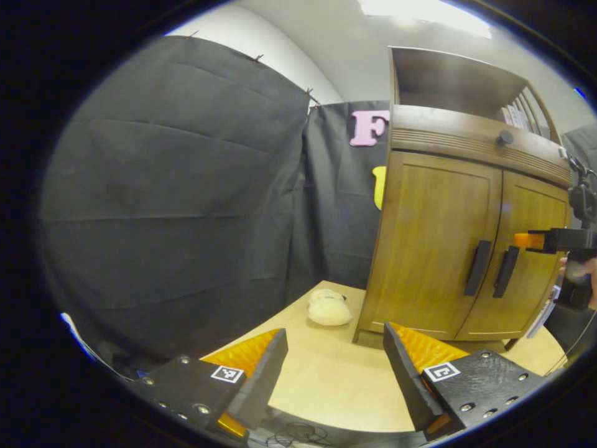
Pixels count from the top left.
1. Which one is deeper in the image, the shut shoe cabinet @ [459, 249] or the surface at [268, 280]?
the surface at [268, 280]
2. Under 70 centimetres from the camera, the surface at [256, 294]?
no
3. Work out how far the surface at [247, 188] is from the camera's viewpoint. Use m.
roughly 1.313 metres
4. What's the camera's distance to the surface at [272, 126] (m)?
roughly 1.412 metres
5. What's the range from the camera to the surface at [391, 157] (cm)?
roughly 39.2 centimetres
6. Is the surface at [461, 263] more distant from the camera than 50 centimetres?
no
